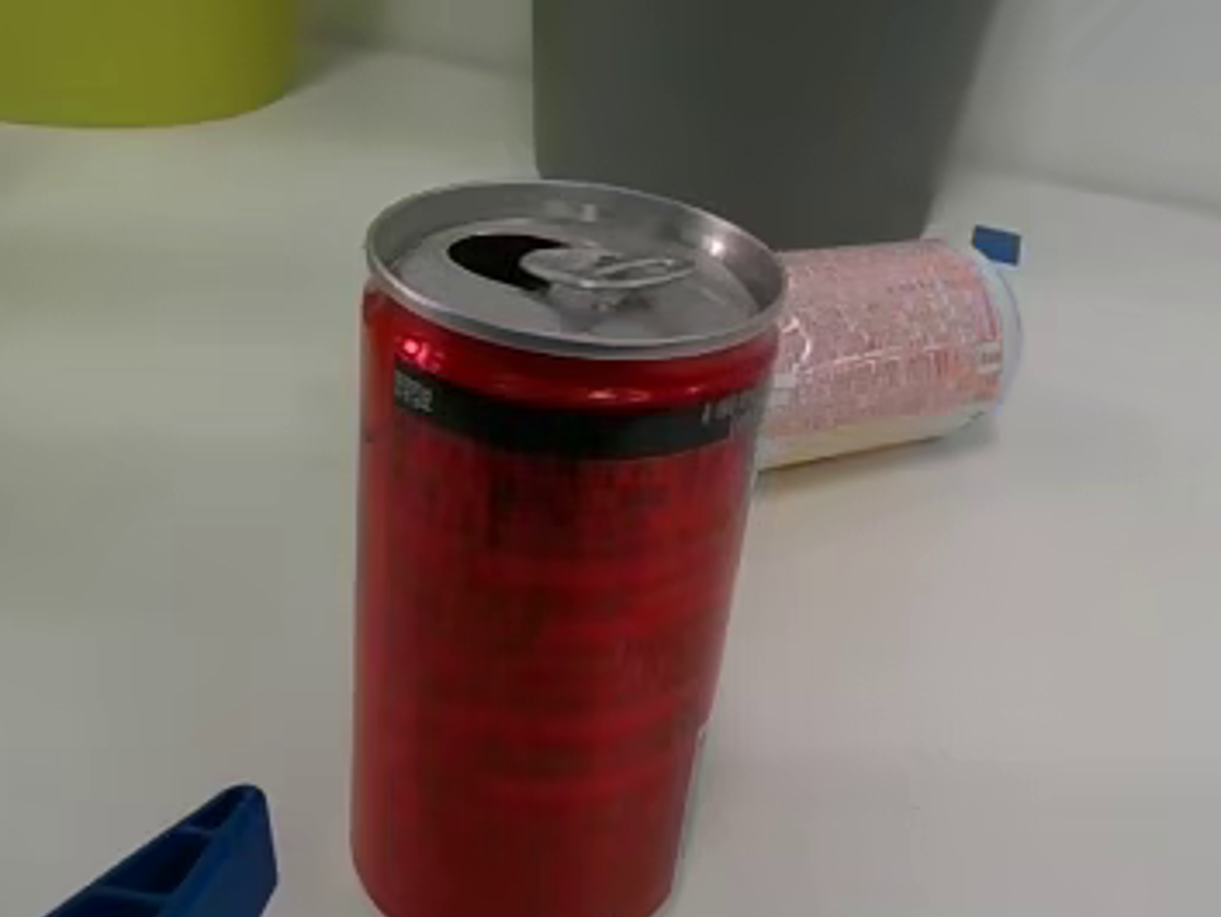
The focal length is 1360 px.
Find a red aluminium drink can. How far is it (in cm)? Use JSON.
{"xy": [555, 441], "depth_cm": 15.1}
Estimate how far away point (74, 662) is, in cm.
24.2
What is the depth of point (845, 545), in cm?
32.0
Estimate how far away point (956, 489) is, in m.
0.352
